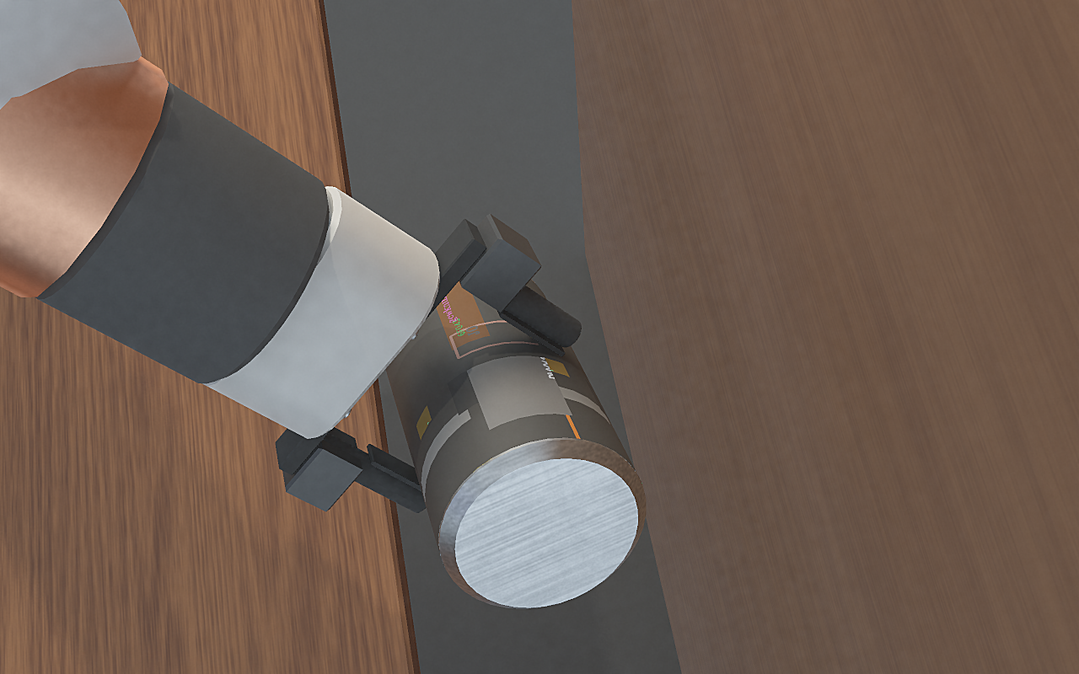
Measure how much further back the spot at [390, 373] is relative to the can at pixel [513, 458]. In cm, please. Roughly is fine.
That's about 9 cm.

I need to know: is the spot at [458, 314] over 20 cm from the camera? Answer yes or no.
Yes

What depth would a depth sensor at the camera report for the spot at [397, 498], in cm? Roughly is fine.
I'd estimate 46 cm.

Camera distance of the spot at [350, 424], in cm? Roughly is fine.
61 cm from the camera.

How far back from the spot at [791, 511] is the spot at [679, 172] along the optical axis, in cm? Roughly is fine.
The spot at [679, 172] is 15 cm farther back.

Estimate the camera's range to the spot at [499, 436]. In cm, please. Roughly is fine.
It's about 40 cm away.

